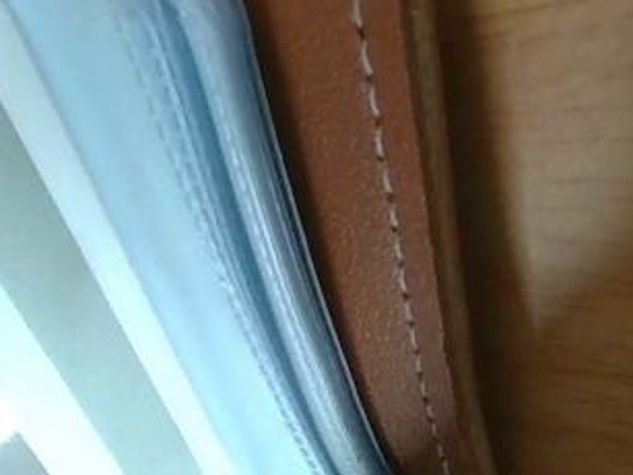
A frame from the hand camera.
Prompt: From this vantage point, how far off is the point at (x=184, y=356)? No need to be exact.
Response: 9 cm

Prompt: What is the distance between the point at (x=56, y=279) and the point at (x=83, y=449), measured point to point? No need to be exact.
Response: 3 cm

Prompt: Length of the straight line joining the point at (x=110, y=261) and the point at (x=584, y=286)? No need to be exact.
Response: 5 cm

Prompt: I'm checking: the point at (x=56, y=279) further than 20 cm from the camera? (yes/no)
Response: no

